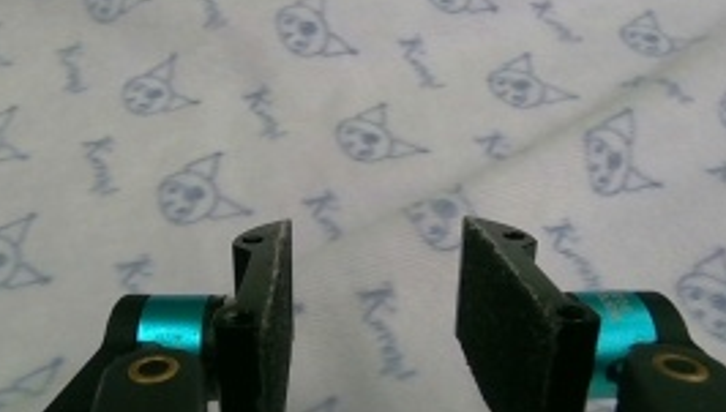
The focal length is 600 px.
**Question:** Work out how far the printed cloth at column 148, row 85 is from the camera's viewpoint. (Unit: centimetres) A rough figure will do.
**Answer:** 21 cm

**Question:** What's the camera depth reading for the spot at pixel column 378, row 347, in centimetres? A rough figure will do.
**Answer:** 15 cm

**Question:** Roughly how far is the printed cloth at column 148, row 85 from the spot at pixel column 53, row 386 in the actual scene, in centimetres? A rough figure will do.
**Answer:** 12 cm

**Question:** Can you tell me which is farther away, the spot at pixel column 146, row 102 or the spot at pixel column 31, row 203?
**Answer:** the spot at pixel column 146, row 102

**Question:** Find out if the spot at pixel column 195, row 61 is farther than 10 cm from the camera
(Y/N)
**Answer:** Y

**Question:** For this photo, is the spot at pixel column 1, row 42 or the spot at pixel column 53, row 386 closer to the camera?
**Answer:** the spot at pixel column 53, row 386

